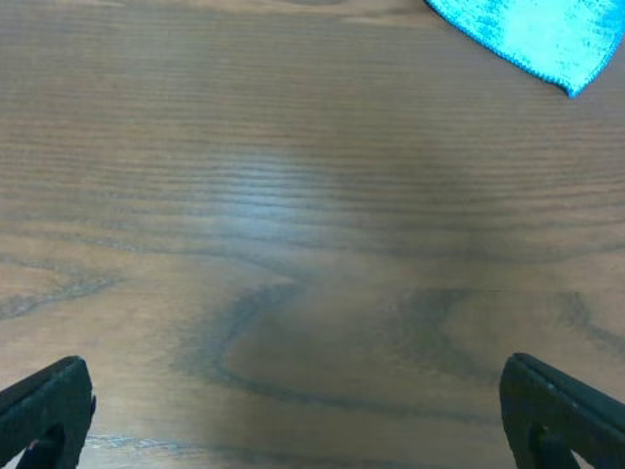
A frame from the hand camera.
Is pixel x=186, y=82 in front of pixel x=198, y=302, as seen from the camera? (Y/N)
N
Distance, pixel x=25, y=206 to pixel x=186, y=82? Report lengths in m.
0.106
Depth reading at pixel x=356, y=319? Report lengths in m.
0.188
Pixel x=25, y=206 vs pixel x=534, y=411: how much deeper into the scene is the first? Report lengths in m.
0.109
